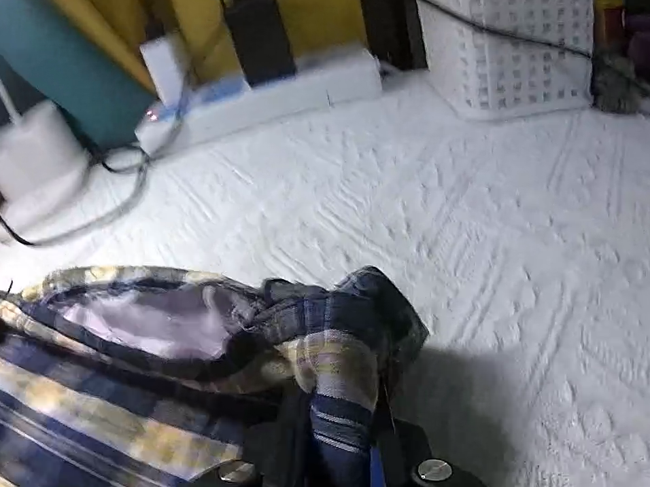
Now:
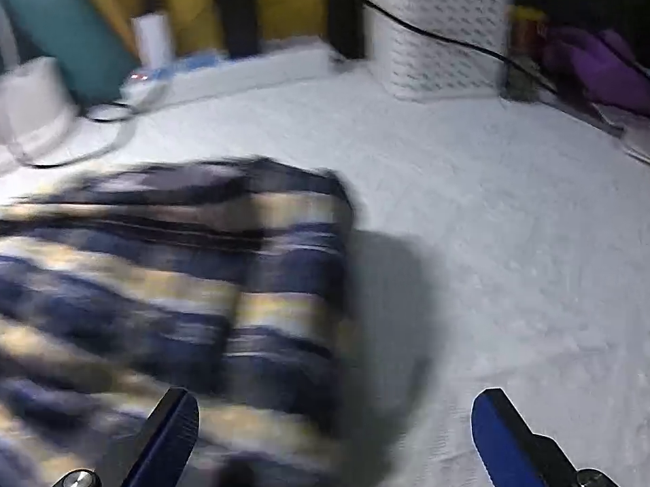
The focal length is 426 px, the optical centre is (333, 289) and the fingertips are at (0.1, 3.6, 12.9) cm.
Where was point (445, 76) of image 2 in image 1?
[524, 87]
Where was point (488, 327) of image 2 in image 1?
out of view
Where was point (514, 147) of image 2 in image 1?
[621, 184]
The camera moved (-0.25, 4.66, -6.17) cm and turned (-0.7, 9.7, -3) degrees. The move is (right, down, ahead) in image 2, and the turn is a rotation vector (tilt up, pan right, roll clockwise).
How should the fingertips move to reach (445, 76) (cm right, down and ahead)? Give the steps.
Same point in image 1: (524, 87)
Lens distortion: too large to triangulate
Depth by eye ≈ 28.2 cm
Right of the camera ≈ 8.4 cm
Down from the camera ≈ -16.0 cm
From the fingertips = (right, down, depth) − fingertips = (8.4, -16.0, 28.2) − (0.1, 3.6, 12.9) = (8.3, -19.6, 15.3) cm
Between the fingers? no
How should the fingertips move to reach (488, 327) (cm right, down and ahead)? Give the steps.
Same point in image 1: out of view, so can't triangulate
Depth by eye ≈ 16.7 cm
Right of the camera ≈ 6.4 cm
Down from the camera ≈ 1.6 cm
From the fingertips = (right, down, depth) − fingertips = (6.4, 1.6, 16.7) − (0.1, 3.6, 12.9) = (6.3, -2.0, 3.8) cm
Between the fingers? no
